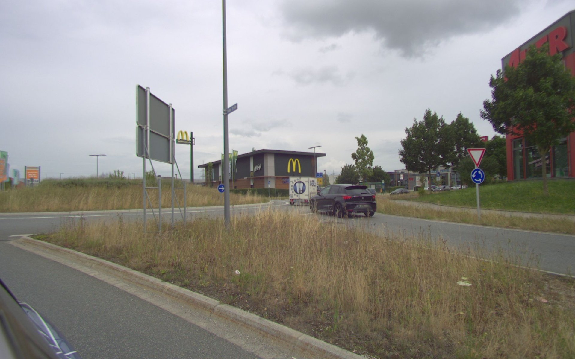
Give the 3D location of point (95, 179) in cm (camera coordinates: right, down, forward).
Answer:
(-1529, 8, 2442)

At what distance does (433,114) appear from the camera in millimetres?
30077

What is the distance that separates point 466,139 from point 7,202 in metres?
42.0

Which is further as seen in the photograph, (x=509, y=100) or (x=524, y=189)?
(x=524, y=189)

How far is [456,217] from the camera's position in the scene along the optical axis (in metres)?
12.4

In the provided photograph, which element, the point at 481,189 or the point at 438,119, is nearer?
the point at 481,189

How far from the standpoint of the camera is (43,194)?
19.0m

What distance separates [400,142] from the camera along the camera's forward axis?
102 feet

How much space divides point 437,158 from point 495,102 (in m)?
10.2

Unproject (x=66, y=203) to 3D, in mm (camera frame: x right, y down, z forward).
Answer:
(-12222, 1366, 16828)

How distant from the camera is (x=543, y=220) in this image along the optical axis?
10825 millimetres

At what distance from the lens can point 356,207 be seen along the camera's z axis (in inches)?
474

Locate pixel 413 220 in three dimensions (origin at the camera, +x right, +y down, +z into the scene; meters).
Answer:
(5.11, 1.61, 11.76)

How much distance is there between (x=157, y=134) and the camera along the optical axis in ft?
24.9

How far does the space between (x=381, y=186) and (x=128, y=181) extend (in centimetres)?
4875

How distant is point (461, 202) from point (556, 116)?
6.81 m

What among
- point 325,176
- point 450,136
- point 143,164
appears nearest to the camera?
point 143,164

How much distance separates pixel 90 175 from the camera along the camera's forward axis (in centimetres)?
2704

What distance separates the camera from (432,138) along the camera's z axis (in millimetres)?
27716

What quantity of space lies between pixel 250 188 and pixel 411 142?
4345 cm

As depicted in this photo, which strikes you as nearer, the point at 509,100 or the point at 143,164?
the point at 143,164

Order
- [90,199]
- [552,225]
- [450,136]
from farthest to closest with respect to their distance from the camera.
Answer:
[450,136]
[90,199]
[552,225]

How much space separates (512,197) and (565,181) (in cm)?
481
